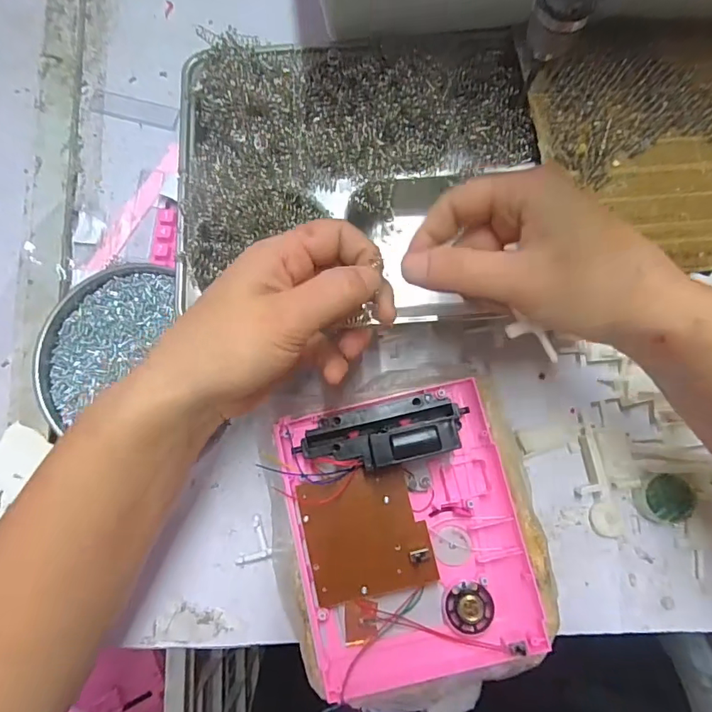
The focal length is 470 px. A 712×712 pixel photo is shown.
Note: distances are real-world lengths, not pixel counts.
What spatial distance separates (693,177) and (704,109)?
57 millimetres

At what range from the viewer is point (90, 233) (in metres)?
0.370

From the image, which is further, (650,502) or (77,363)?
(77,363)

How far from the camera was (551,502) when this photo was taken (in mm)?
328

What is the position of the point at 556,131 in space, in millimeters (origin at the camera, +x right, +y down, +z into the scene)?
(137, -154, 324)

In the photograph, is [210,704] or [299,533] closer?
[299,533]

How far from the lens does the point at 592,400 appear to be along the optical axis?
340 millimetres

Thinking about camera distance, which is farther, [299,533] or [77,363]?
[77,363]

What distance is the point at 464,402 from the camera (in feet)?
0.986

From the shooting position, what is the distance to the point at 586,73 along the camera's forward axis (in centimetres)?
33.4

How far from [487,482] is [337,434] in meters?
0.099

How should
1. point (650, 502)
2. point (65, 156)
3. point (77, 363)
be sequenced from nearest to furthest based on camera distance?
1. point (650, 502)
2. point (77, 363)
3. point (65, 156)

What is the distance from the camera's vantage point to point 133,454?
0.211 metres

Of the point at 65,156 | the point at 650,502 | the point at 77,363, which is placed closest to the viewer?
the point at 650,502

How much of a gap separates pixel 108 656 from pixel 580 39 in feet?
2.525

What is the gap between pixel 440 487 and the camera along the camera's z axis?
11.82 inches

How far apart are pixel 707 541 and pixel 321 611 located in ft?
0.849

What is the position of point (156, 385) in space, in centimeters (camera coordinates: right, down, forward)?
(-8.7, 1.3, 20.6)

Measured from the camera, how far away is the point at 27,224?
369 millimetres

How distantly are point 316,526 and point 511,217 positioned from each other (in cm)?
20.8

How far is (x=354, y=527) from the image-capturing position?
291 mm

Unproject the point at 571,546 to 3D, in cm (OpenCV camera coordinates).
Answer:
(14.6, 12.9, 32.1)

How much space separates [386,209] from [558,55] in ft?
0.524
